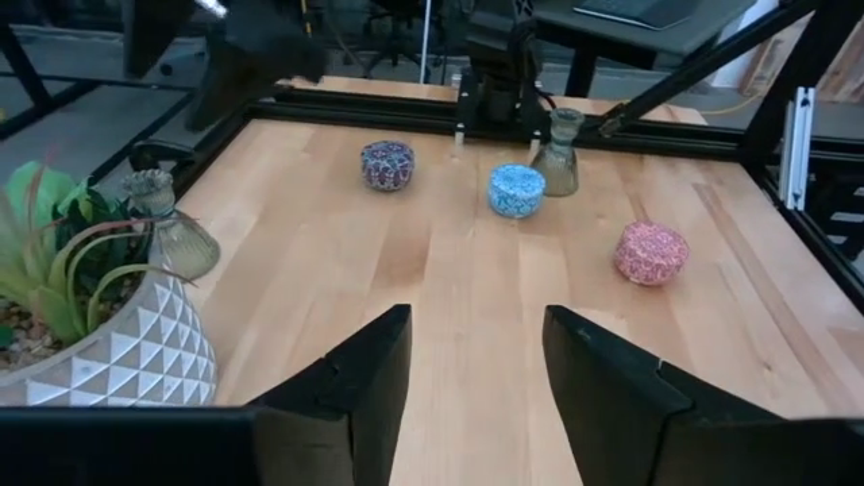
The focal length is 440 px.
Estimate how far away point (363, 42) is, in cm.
319.4
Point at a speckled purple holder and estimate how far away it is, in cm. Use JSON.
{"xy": [385, 155], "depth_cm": 51.6}
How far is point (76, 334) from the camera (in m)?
0.217
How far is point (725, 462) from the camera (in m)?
0.048
